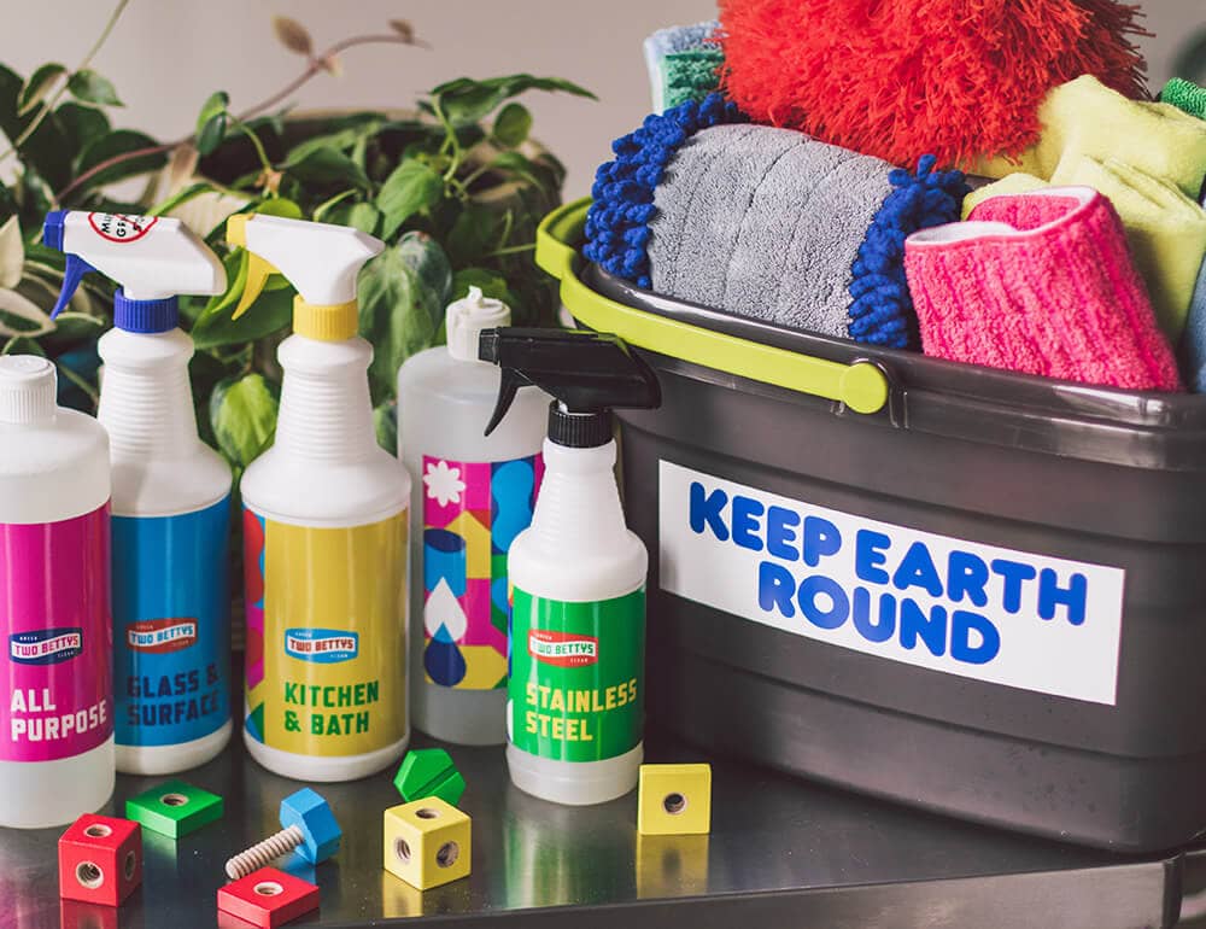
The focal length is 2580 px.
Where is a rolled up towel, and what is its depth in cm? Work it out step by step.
Pixel: (766, 222)
Edge pixels: (596, 186), (954, 218)
Apparent span = √((954 − 596)² + (218 − 186)²) = 359 px
Physical span ≈ 17.8 cm
Distance = focal length × physical span / apparent span = 2580 × 17.8 / 359 = 127.9 cm
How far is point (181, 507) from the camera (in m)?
1.29
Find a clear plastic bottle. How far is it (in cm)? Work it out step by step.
Pixel: (463, 523)
Edge pixels: (460, 743), (474, 287)
Apparent span = √((474 − 460)² + (743 − 287)²) = 456 px
Physical span ≈ 23.8 cm
Distance = focal length × physical span / apparent span = 2580 × 23.8 / 456 = 134.7 cm
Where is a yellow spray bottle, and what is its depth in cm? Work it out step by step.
Pixel: (323, 529)
Edge pixels: (309, 225), (333, 779)
Apparent span = √((333 − 309)² + (779 − 225)²) = 555 px
Physical span ≈ 28.1 cm
Distance = focal length × physical span / apparent span = 2580 × 28.1 / 555 = 130.6 cm
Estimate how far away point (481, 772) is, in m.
1.36
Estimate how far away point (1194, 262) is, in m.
1.21
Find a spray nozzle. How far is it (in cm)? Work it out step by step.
Pixel: (572, 379)
Edge pixels: (478, 352), (659, 403)
Apparent span = √((659 − 478)² + (403 − 352)²) = 188 px
Physical span ≈ 9.3 cm
Distance = focal length × physical span / apparent span = 2580 × 9.3 / 188 = 127.6 cm
